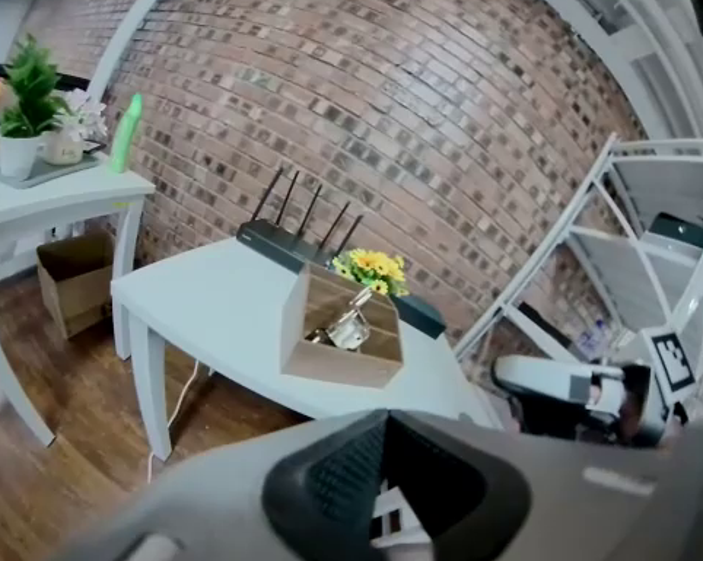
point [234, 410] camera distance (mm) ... 845
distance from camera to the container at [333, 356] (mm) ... 299
